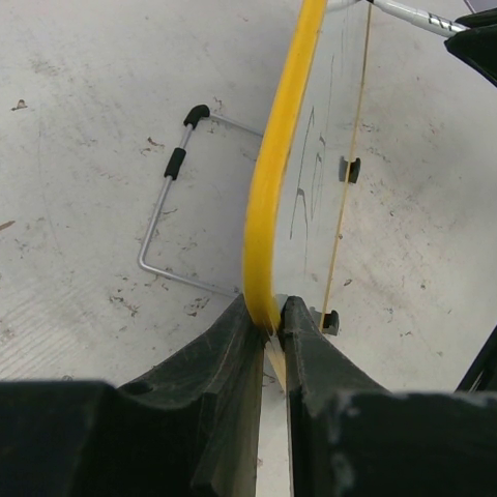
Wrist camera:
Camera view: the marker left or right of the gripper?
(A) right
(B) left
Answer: A
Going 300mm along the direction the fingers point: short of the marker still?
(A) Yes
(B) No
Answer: B
